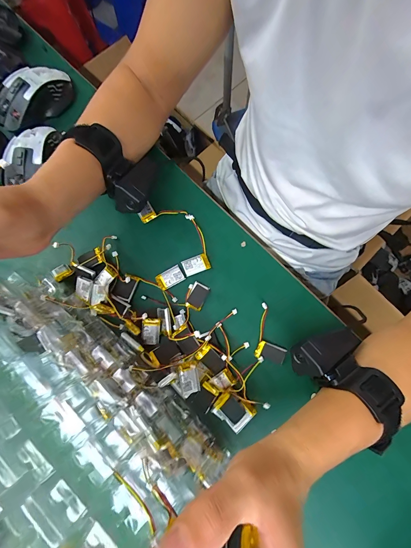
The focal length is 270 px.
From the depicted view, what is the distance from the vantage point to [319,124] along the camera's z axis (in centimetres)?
24.8

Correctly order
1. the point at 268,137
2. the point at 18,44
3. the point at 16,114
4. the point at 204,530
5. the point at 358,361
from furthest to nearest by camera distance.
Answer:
the point at 18,44 > the point at 16,114 > the point at 268,137 > the point at 358,361 > the point at 204,530

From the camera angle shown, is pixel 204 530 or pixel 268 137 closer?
pixel 204 530

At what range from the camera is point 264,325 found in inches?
12.65

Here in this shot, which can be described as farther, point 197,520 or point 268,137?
point 268,137

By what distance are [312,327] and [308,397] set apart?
7.8cm

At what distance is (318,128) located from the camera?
25.2 cm

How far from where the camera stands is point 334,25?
186mm

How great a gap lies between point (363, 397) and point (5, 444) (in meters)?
0.253

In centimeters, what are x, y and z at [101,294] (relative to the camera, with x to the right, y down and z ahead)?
(-11.9, 2.4, 31.1)

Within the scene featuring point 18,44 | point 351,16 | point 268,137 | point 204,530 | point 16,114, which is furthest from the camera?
point 18,44

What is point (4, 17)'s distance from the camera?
1.331ft

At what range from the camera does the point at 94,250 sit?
1.088ft

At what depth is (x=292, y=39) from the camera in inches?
8.26

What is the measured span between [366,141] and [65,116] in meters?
0.400

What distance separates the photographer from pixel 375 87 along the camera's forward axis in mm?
193

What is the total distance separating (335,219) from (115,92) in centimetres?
31.7

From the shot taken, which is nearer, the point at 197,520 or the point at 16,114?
the point at 197,520

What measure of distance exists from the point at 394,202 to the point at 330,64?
0.136m

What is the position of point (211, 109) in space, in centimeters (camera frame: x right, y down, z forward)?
(2.9, -73.3, 121.2)

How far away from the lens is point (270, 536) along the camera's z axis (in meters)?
0.142

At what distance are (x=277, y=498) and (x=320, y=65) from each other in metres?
0.298

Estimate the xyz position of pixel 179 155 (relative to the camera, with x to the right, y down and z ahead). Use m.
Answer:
(-0.088, -0.404, 0.924)
